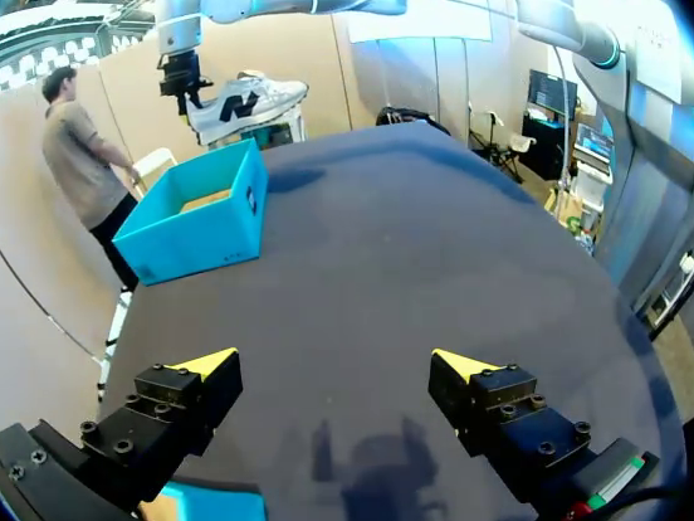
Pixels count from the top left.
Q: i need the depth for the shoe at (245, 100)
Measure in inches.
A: About 18.7 in from the camera.
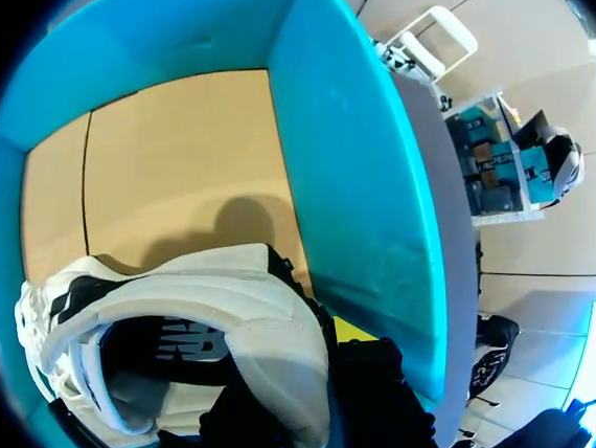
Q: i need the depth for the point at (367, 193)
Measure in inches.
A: About 3.9 in from the camera.
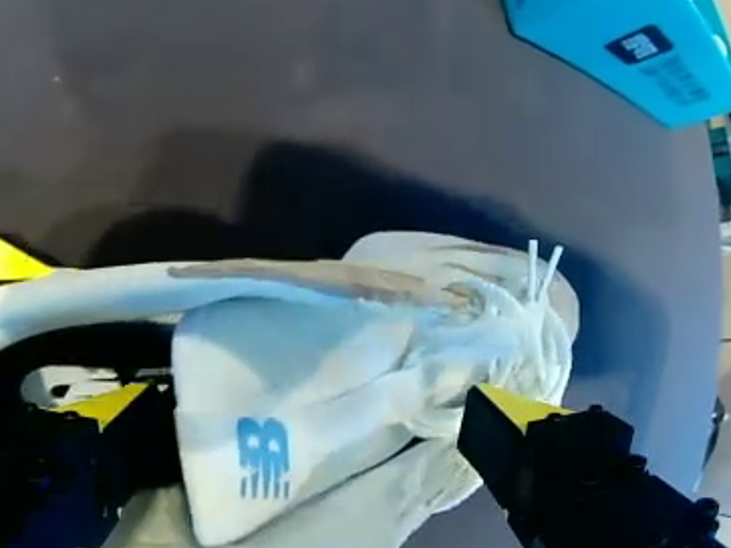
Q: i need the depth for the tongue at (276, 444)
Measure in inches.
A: About 3.6 in from the camera.
